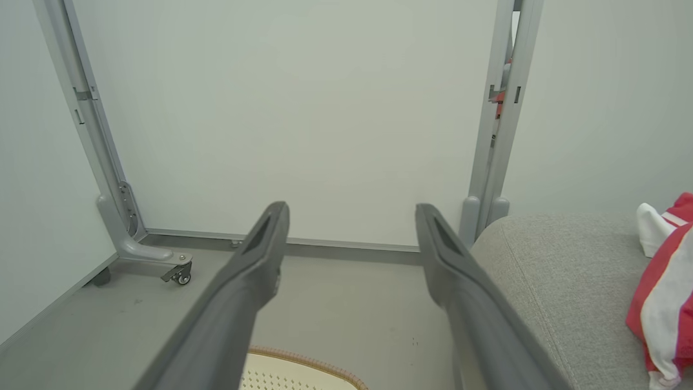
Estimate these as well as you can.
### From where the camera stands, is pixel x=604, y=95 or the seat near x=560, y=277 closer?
the seat near x=560, y=277

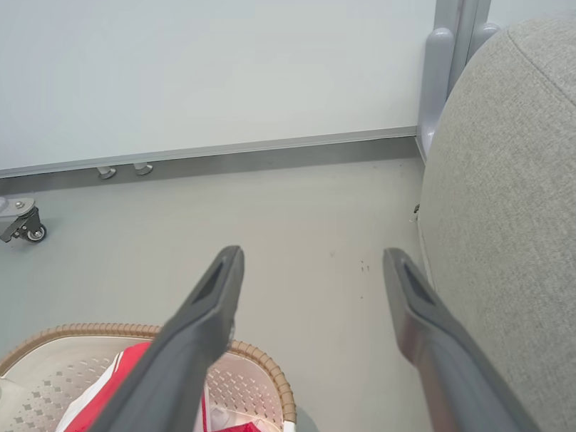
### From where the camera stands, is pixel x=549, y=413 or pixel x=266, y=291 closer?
pixel x=549, y=413

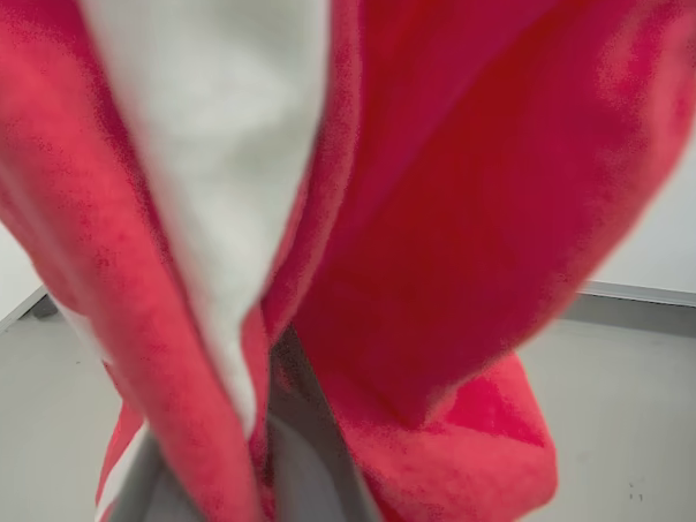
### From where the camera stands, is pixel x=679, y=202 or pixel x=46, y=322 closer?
pixel x=679, y=202

